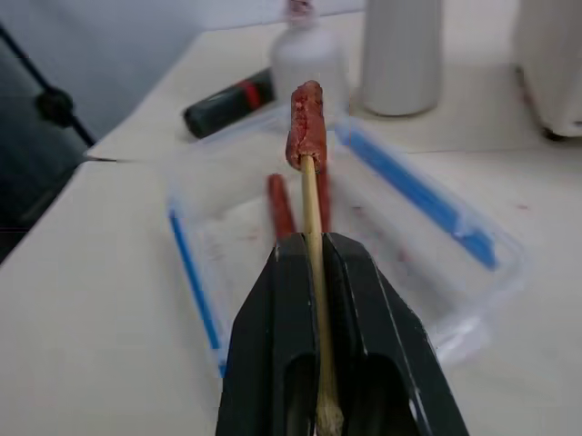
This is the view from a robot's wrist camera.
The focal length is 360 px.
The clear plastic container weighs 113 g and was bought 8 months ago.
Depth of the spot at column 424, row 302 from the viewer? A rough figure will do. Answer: 21 centimetres
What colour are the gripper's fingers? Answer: Black
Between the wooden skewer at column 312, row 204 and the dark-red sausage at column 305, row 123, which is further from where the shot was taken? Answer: the dark-red sausage
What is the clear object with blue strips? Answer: It is a clear plastic container.
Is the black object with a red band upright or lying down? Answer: Lying down
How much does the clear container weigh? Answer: 113 g
